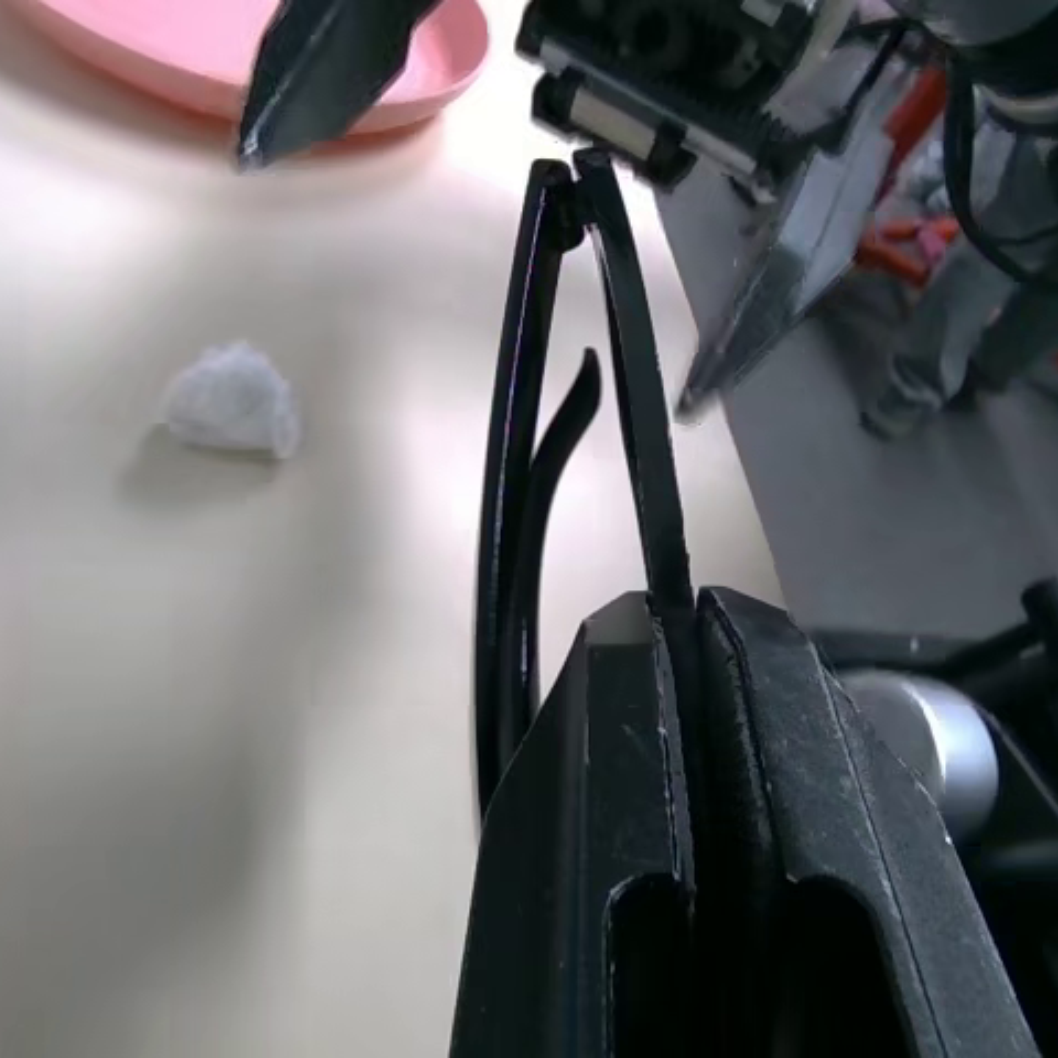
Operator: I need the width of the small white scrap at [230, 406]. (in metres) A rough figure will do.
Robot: 0.03 m.
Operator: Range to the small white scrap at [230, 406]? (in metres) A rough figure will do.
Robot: 0.23 m.
